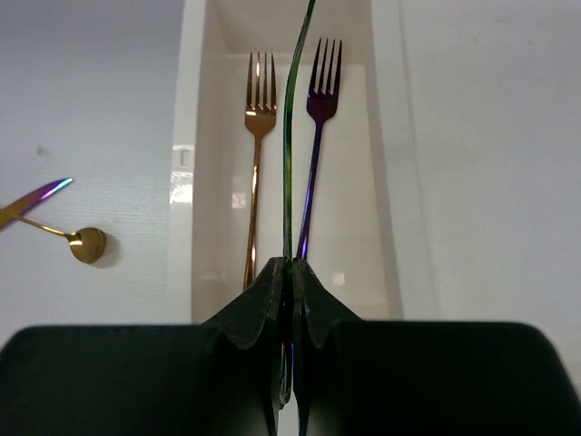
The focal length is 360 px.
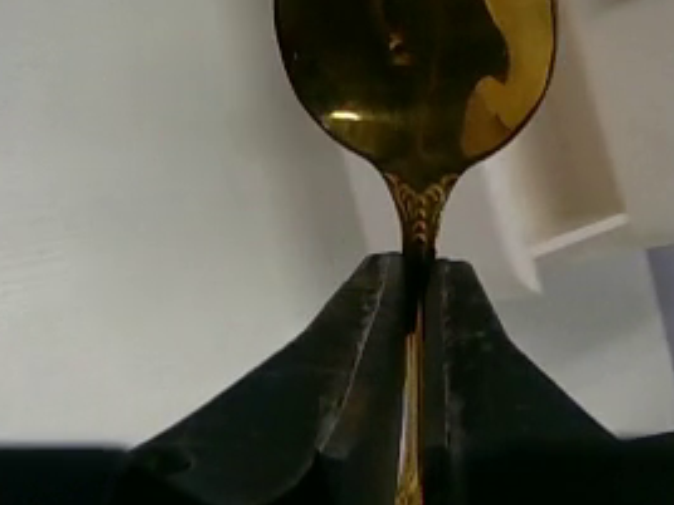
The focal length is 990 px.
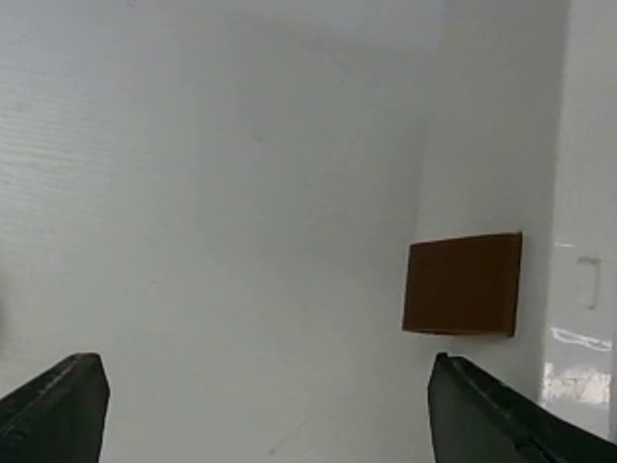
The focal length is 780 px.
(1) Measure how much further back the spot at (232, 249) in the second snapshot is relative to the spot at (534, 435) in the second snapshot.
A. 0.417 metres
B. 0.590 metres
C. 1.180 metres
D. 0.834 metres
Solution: A
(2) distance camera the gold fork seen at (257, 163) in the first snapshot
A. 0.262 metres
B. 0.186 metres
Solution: A
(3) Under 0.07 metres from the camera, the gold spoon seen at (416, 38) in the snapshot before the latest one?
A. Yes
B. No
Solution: B
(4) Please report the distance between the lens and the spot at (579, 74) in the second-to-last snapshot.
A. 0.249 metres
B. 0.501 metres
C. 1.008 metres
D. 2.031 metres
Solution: B
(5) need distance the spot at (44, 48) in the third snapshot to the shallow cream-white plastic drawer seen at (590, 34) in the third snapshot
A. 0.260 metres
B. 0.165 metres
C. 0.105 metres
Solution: A
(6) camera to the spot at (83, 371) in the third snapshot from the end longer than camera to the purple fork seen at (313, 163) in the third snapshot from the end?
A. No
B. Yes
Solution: A
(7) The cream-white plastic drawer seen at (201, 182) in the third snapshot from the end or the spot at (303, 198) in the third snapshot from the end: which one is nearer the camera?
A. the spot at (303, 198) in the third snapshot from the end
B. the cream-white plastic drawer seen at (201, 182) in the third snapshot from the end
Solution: B
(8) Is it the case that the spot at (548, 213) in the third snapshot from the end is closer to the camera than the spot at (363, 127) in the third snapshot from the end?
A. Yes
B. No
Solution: A
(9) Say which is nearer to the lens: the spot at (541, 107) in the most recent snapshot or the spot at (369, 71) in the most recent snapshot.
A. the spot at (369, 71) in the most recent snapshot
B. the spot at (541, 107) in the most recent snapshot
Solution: B
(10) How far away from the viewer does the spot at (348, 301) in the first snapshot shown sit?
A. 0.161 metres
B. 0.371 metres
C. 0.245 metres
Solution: C
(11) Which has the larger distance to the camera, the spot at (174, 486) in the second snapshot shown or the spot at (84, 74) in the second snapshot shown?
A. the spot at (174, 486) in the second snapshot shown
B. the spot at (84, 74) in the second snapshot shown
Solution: B
